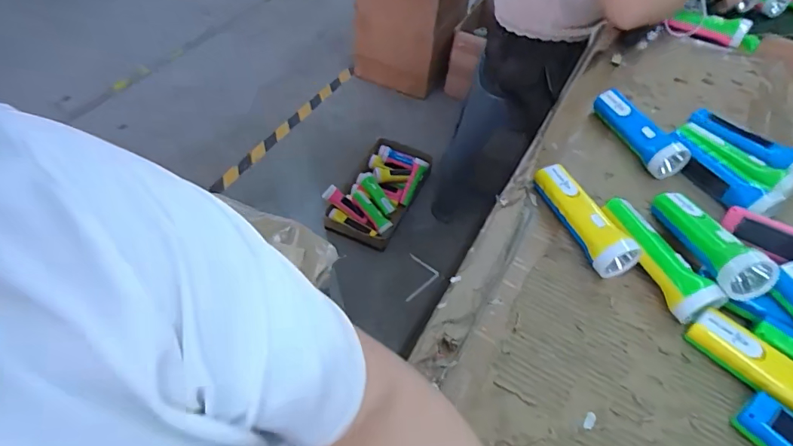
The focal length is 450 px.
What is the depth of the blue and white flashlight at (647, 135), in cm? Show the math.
Opposite edges: (603, 92), (679, 172)
Actual size ≈ 16.5 cm
Size in the image = √((679 − 603)² + (172 − 92)²) = 110 px
Depth = focal length × actual size / size in the image = 450 × 16.5 / 110 = 67.5 cm
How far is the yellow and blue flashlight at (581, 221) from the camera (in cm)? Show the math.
Opposite edges: (535, 172), (630, 269)
Actual size ≈ 17.2 cm
Size in the image = √((630 − 535)² + (269 − 172)²) = 136 px
Depth = focal length × actual size / size in the image = 450 × 17.2 / 136 = 56.9 cm
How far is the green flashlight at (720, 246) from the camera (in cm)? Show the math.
Opposite edges: (651, 201), (771, 289)
Actual size ≈ 17.8 cm
Size in the image = √((771 − 651)² + (289 − 201)²) = 149 px
Depth = focal length × actual size / size in the image = 450 × 17.8 / 149 = 53.8 cm
